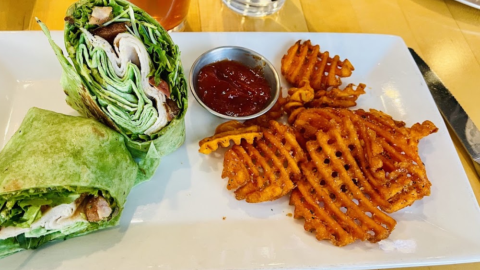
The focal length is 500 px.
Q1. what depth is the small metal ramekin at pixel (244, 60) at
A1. It's 37.7 centimetres away.

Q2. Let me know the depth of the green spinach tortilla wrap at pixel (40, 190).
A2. Depth: 27.9 centimetres.

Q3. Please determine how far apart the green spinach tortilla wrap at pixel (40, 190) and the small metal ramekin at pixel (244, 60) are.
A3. approx 17.8 centimetres

